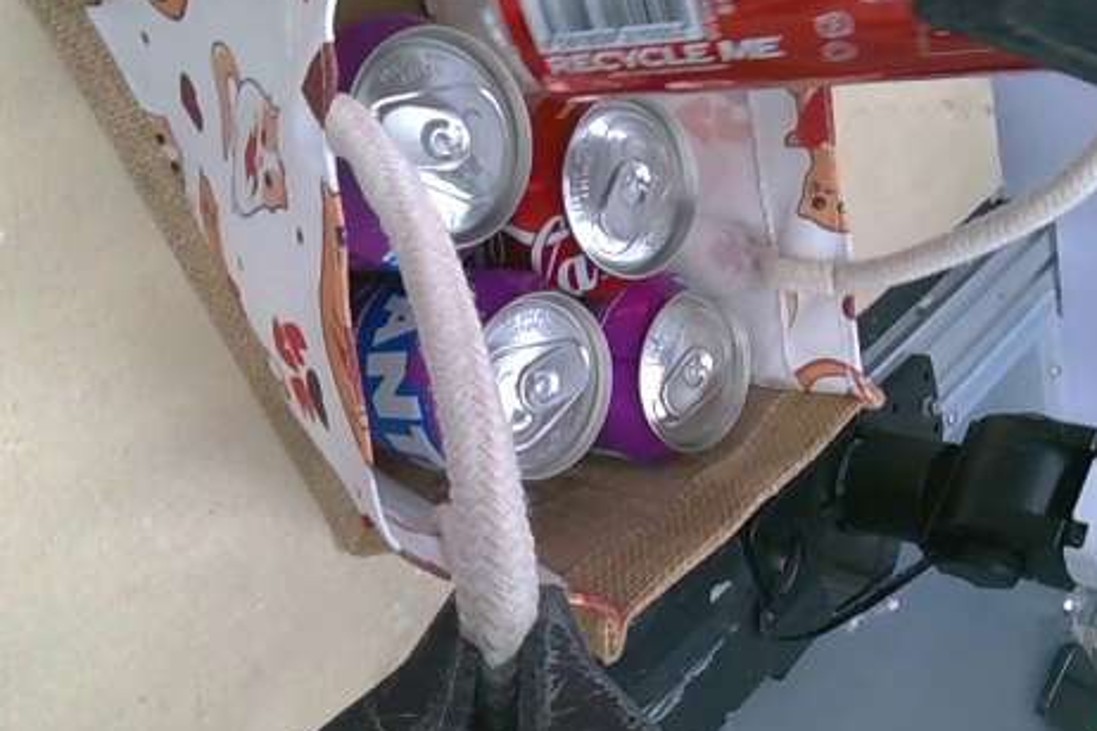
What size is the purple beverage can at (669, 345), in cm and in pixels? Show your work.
Physical size ~ 5.7 cm
Edges: (666, 275), (675, 453)
Apparent size = sqrt((675 - 666)**2 + (453 - 275)**2) = 178 px
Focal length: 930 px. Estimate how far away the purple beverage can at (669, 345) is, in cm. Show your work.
Distance from the camera = focal length * physical size / apparent size = 930 * 5.7 / 178 = 29.8 cm
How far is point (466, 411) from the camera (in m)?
0.12
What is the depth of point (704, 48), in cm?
15.7
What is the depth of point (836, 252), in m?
0.29
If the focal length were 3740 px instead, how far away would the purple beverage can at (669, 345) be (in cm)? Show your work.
Distance from the camera = focal length * physical size / apparent size = 3740 * 5.7 / 178 = 119.8 cm
